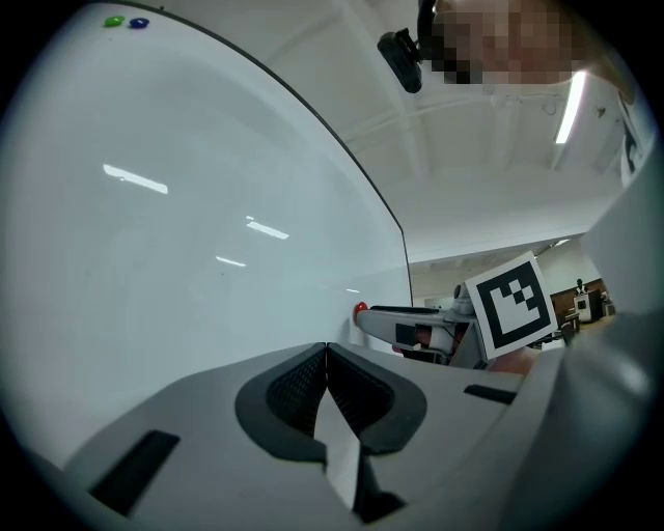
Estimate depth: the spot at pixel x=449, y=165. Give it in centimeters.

Approximately 202.8 cm.

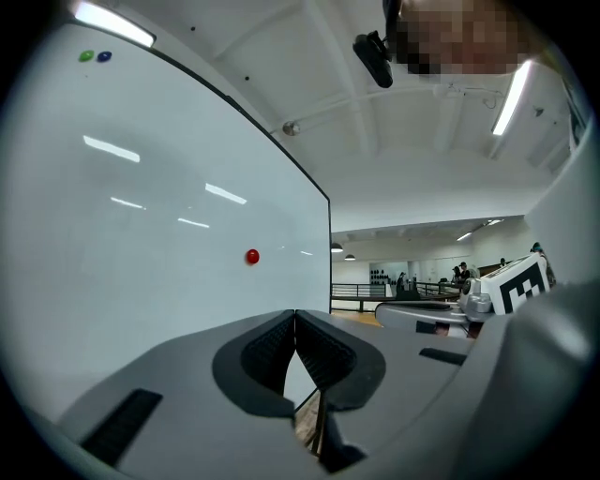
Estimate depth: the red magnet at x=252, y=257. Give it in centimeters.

Approximately 27.2 cm.

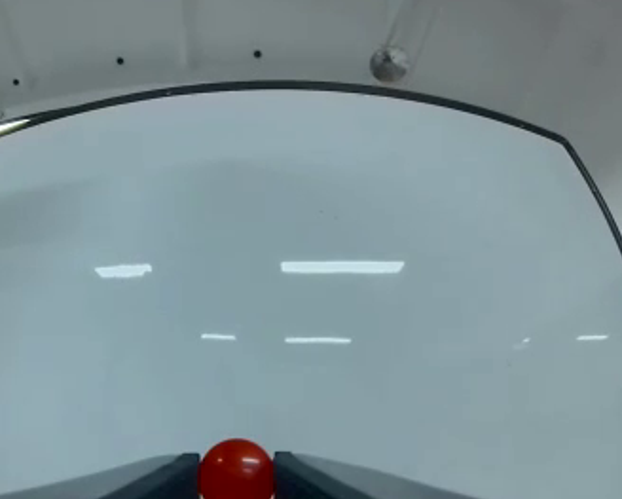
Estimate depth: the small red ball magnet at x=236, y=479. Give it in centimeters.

Approximately 8.1 cm.

